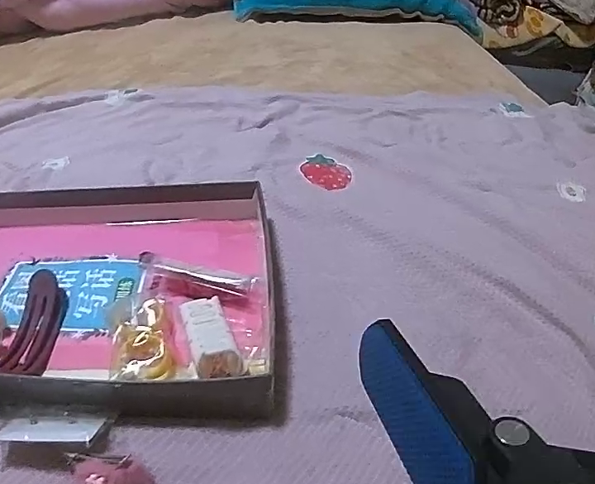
**Question:** How far does the point at column 87, row 214 lie from the point of view of this shot?
A: 0.457 metres B: 2.207 metres C: 0.208 metres D: 1.004 metres
**Answer:** A: 0.457 metres

**Question:** How far does the point at column 592, row 198 lie from the point of view of this shot?
A: 0.224 metres B: 0.489 metres
**Answer:** B: 0.489 metres

**Question:** How far does the point at column 73, row 17 lie from the point of view of this shot?
A: 1.173 metres B: 0.718 metres C: 0.439 metres D: 0.269 metres
**Answer:** A: 1.173 metres

**Question:** How far does the point at column 78, row 95 lie from the point of view of this shot?
A: 1.252 metres B: 2.191 metres C: 3.835 metres D: 0.715 metres
**Answer:** D: 0.715 metres

**Question:** How far does the point at column 583, row 41 lie from the point of view of this shot?
A: 1.454 metres B: 0.277 metres C: 0.837 metres D: 0.482 metres
**Answer:** A: 1.454 metres

**Question:** How far does the point at column 131, row 472 lie from the point of view of this shot?
A: 0.111 metres B: 0.237 metres
**Answer:** B: 0.237 metres

**Question:** Find the depth of the point at column 563, row 191.
A: 0.293 metres B: 0.501 metres
**Answer:** B: 0.501 metres

